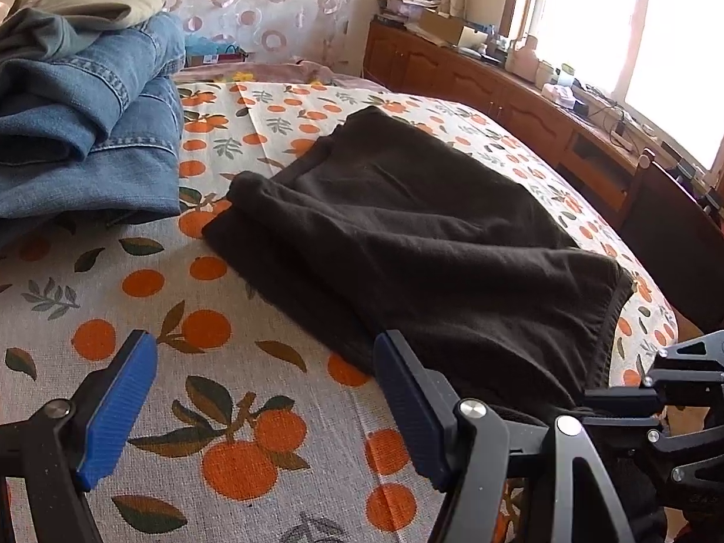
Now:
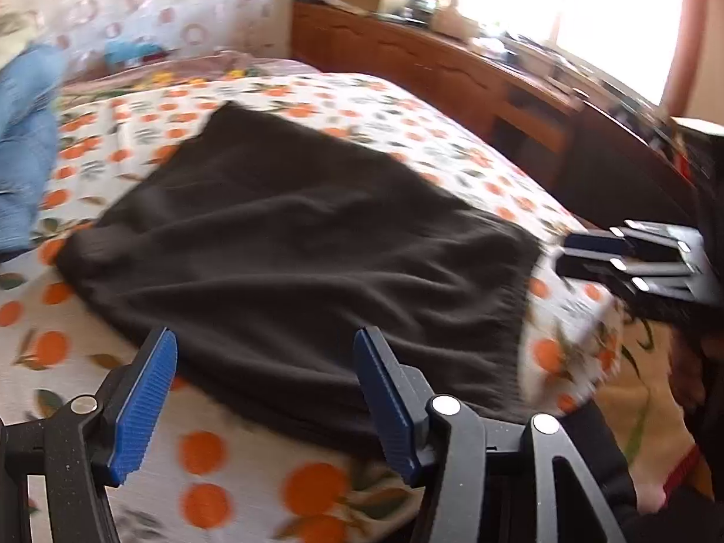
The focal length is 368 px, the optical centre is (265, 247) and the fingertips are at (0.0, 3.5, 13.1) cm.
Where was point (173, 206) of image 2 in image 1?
[332, 199]
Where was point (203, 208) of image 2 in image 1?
[362, 206]
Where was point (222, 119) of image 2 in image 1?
[368, 123]
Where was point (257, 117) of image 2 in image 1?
[404, 127]
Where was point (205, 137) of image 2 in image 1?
[348, 137]
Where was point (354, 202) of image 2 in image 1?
[495, 225]
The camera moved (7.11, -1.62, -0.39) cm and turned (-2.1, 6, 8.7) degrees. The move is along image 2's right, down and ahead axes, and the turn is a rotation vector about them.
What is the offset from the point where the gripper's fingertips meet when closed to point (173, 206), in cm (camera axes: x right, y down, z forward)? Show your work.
Same point in image 1: (332, 199)
Lens distortion: small
Corrected for the turn = (332, 199) rotated by (2.1, -6, -8.7) degrees = (284, 179)
Parallax in x = 284 - 173 = 111 px
Pixels from centre = 284 - 265 = 19 px
Depth = (focal length * move right - pixels from centre * move ahead) / parallax = (368 * 7.11 - 19 * (-0.39)) / 111 = (2616.48 - (-7.41)) / 111 = 2623.89 / 111 = 23.6 cm
Right of the camera: about -6.1 cm
Down from the camera: about -2.7 cm
Offset = (right, down, depth) - fingertips = (-6.1, -2.7, 23.6) - (0.0, 3.5, 13.1) = (-6.1, -6.2, 10.5) cm
Between the fingers? no
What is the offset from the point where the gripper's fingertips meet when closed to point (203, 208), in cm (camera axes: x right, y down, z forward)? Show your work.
Same point in image 1: (362, 206)
Lens distortion: small
Corrected for the turn = (362, 206) rotated by (2.1, -6, -8.7) degrees = (314, 182)
Parallax in x = 314 - 203 = 111 px
Pixels from centre = 314 - 265 = 49 px
Depth = (focal length * move right - pixels from centre * move ahead) / parallax = (368 * 7.11 - 49 * (-0.39)) / 111 = (2616.48 - (-19.11)) / 111 = 2635.59 / 111 = 23.7 cm
Right of the camera = (x - centre x) * depth / focal length = (203 - 265) * 23.7 / 368 = -4.0 cm
Down from the camera = (y - centre y) * depth / focal length = (208 - 247) * 23.7 / 368 = -2.5 cm
Offset = (right, down, depth) - fingertips = (-4.0, -2.5, 23.7) - (0.0, 3.5, 13.1) = (-4.0, -6.0, 10.6) cm
Between the fingers? no
